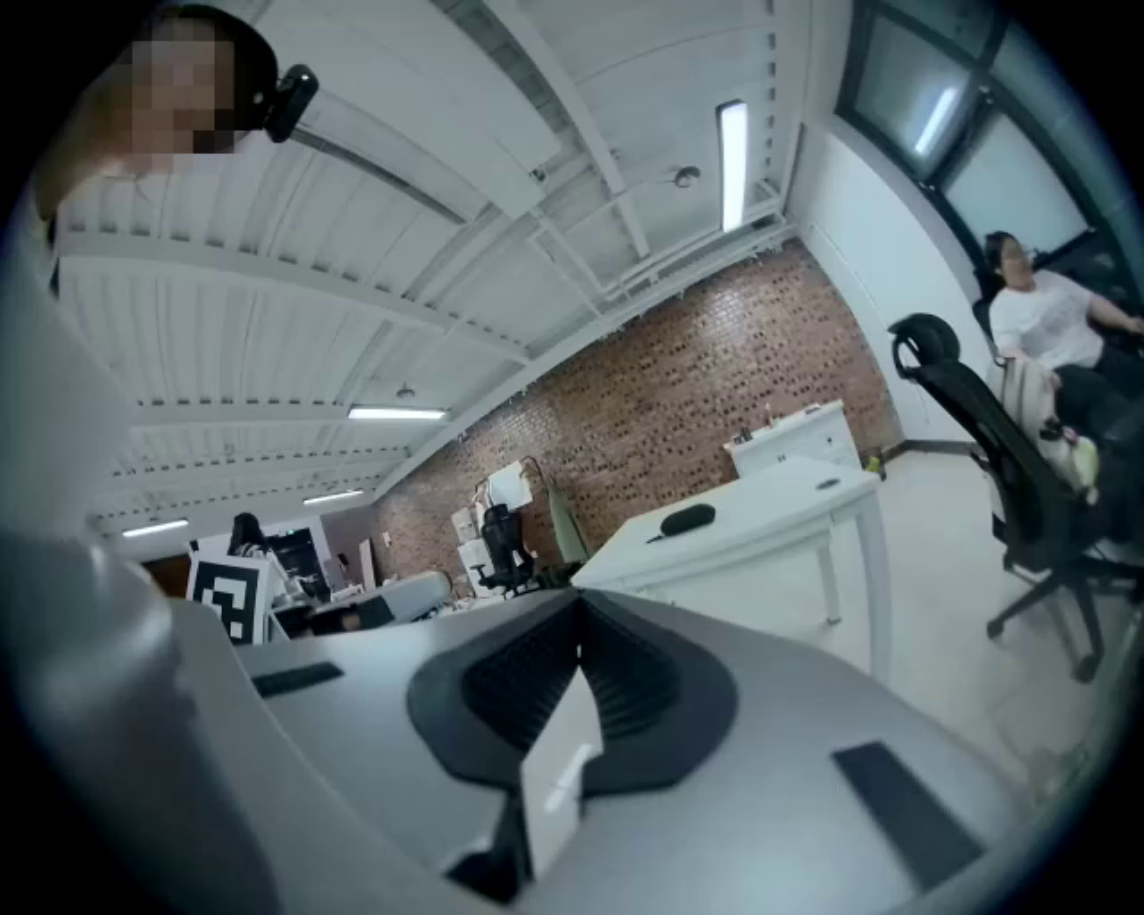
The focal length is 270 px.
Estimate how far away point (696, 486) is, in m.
2.55
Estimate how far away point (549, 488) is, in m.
2.78
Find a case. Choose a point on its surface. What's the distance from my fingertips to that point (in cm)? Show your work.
Where the fingertips would meet: pixel (559, 587), depth ≈ 10.7 cm
Case: pixel (683, 520), depth ≈ 72.9 cm
Ahead = object depth - fingertip depth = 72.9 - 10.7 = 62.2 cm
Right of the fingertips ≈ 31.1 cm
Down from the fingertips ≈ 11.9 cm
Distance = √(ahead² + right² + down²) = √(62.2² + 31.1² + 11.9²) = 70.6 cm
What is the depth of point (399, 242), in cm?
128.6
